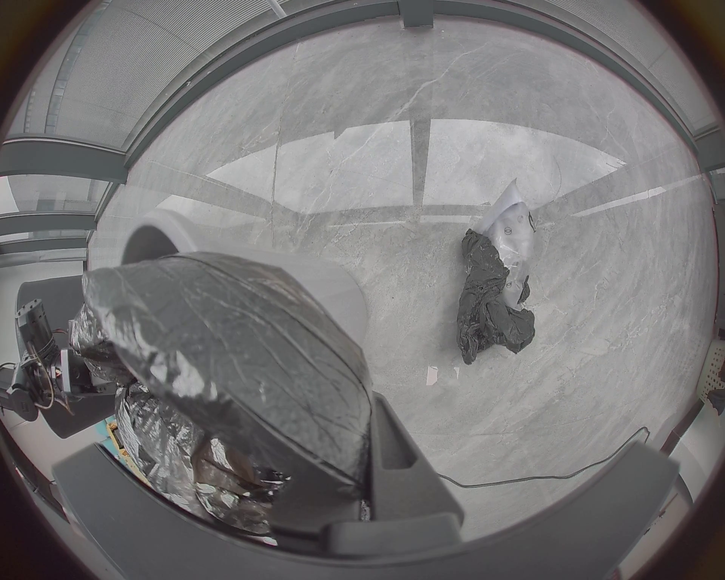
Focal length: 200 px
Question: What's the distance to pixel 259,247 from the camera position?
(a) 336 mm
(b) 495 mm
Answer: (a) 336 mm

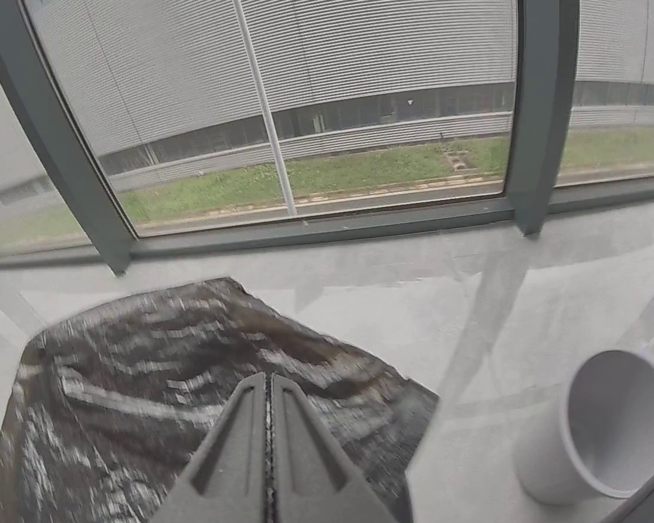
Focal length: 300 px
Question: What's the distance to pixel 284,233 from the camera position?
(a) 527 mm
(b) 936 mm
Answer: (b) 936 mm

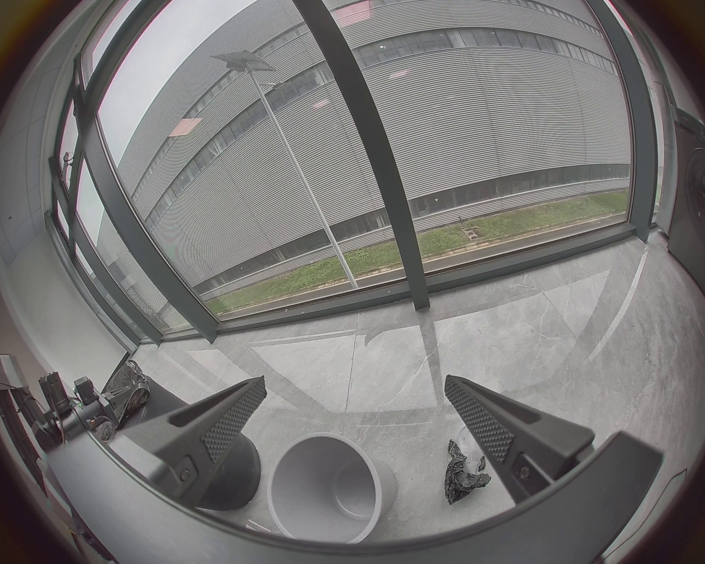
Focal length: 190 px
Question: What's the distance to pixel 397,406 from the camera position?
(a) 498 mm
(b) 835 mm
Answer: (a) 498 mm

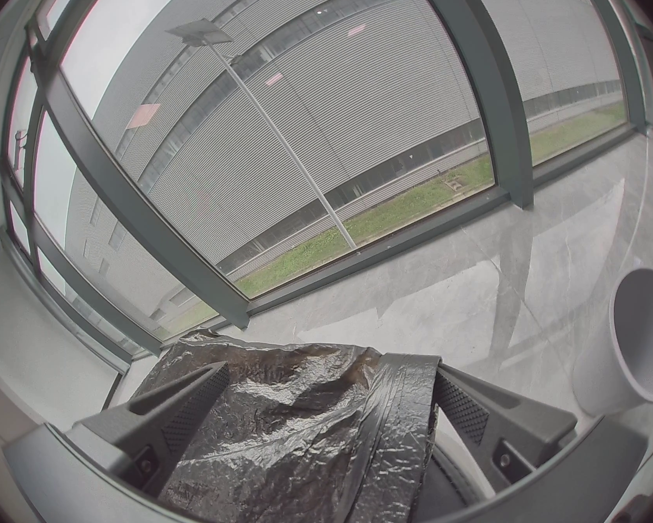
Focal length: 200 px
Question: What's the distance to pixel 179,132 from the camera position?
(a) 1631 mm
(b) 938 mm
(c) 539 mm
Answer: (c) 539 mm

